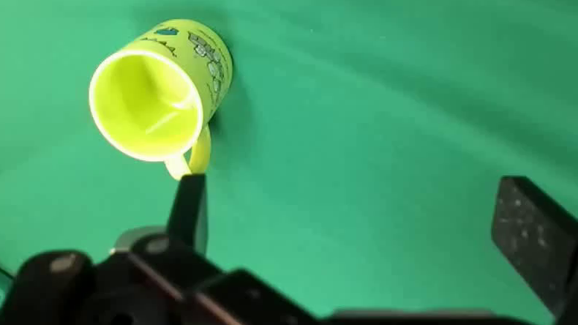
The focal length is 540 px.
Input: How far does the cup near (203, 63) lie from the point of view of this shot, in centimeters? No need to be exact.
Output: 39
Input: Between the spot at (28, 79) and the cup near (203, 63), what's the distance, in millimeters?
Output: 202
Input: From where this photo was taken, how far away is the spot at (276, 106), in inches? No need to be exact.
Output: 18
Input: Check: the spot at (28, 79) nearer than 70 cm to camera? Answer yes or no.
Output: Yes
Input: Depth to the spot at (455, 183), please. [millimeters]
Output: 472
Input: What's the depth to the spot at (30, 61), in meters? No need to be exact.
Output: 0.47
